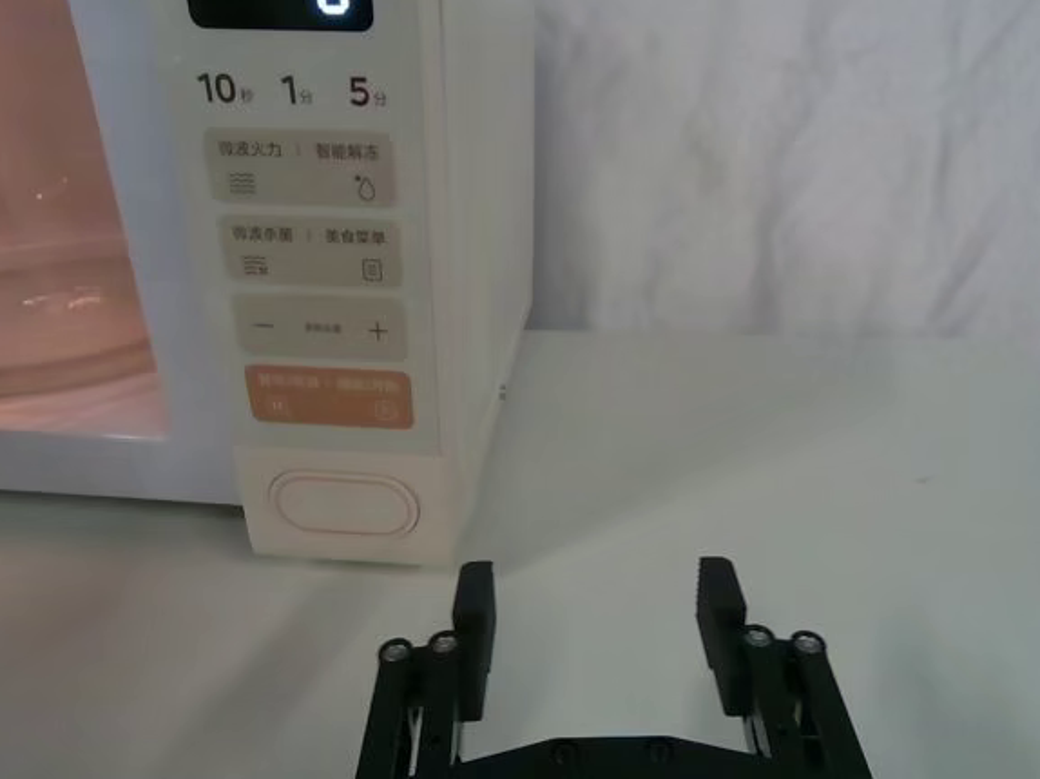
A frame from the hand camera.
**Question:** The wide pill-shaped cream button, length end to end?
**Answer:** About 0.057 m

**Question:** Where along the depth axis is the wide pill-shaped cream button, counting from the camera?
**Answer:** About 0.269 m

